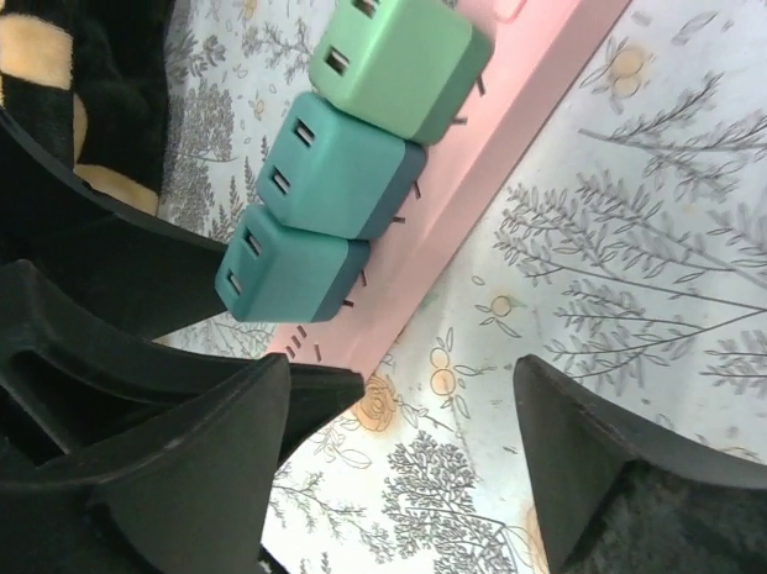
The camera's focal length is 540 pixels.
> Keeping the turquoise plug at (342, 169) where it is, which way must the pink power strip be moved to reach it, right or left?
Left
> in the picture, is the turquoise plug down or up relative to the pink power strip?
Down
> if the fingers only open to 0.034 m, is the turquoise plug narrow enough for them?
No
